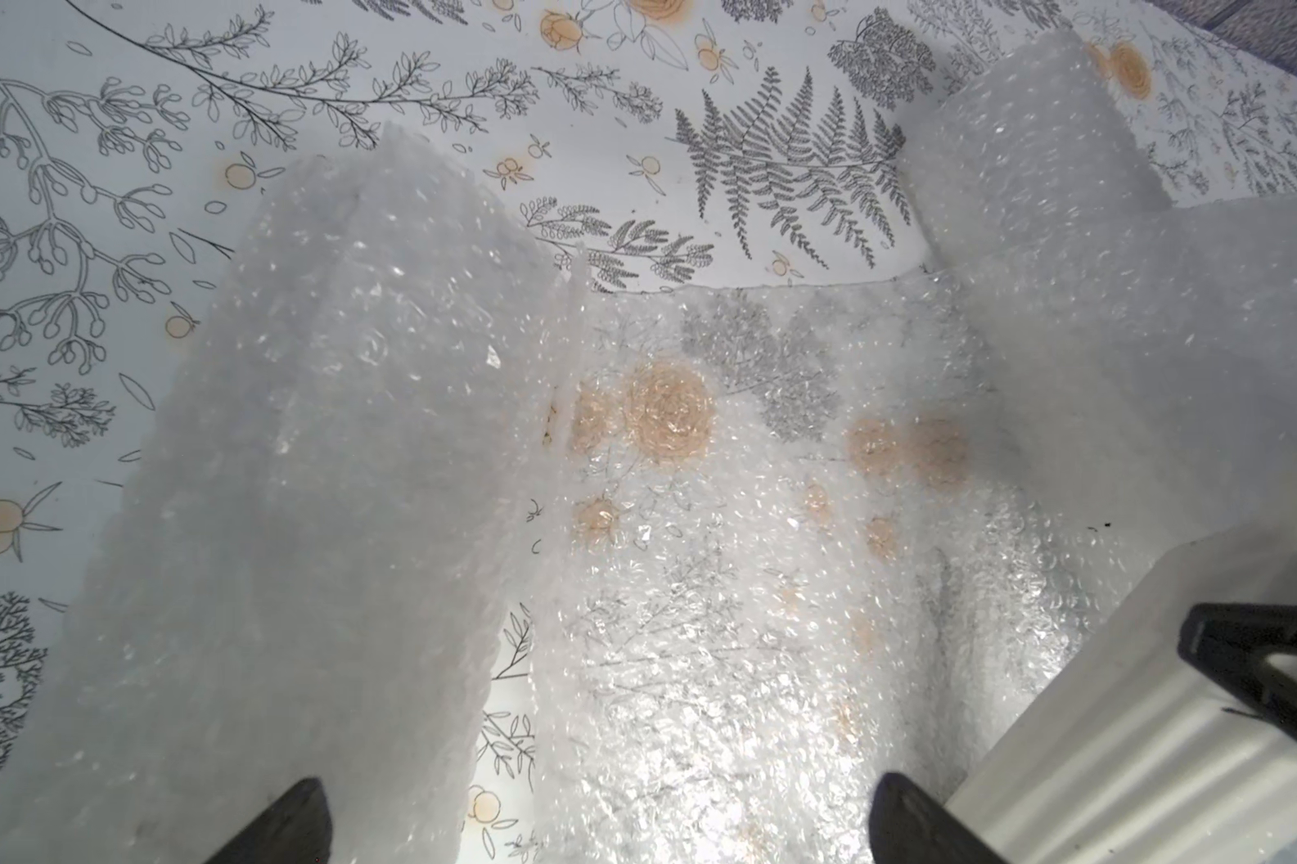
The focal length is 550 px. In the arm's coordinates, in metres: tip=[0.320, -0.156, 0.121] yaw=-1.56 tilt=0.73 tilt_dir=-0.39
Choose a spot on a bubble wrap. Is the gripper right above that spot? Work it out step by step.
Bubble wrap: at (287, 611)
Where the gripper would land: (494, 700)
Gap right in the image ≈ -0.055 m
Gap up in the image ≈ 0.031 m
Image right, in the arm's axes = (cos(yaw), sin(yaw)) = (cos(-1.56), sin(-1.56)) = (0.011, -1.000)
Image up, in the arm's axes = (-sin(yaw), cos(yaw)) = (1.000, 0.011)
Move = gap right · image right + gap up · image up = -0.055 · (0.011, -1.000) + 0.031 · (1.000, 0.011) = (0.030, 0.055) m
New position = tip + move = (0.320, -0.156) + (0.030, 0.055) = (0.350, -0.101) m
Length of the move = √(0.030² + 0.055²) = 0.063 m
Lined up (within 0.02 m)? 0.063 ≥ 0.02, so no
